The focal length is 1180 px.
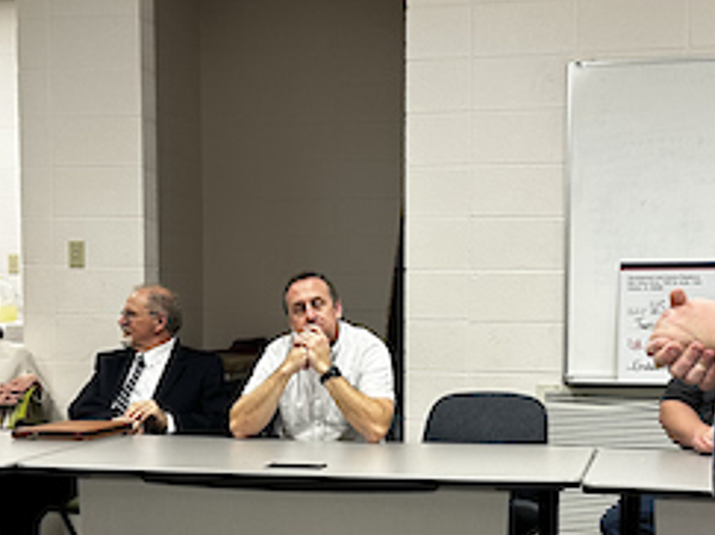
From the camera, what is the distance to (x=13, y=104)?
719 centimetres

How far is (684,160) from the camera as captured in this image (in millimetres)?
4704

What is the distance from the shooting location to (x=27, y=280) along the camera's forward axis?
542 centimetres

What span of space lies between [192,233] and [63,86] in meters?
1.89

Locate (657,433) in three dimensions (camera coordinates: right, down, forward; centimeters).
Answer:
(121, 67, 468)

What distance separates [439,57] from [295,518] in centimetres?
257

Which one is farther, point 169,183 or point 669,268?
point 169,183

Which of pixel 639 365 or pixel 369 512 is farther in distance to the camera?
pixel 639 365

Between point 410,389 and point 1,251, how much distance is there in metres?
3.32

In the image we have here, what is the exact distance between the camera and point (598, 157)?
15.7ft

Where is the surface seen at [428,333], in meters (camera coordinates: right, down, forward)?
(0.30, 0.28, 4.99)

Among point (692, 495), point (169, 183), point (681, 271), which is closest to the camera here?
point (692, 495)

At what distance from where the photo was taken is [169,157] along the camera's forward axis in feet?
22.3

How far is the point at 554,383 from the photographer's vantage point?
4863mm

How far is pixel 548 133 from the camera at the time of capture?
4.86 meters

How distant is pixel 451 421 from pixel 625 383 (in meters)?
1.12

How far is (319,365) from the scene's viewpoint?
3.64m

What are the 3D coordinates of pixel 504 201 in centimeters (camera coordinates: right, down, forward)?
(61, -27, 490)

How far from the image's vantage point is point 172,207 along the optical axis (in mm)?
6776

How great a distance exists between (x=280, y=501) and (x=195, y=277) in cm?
431

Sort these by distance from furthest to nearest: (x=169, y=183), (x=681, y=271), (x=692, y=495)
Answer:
(x=169, y=183)
(x=681, y=271)
(x=692, y=495)

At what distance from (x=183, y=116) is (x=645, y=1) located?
3135 mm

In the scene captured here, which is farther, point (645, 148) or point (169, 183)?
point (169, 183)
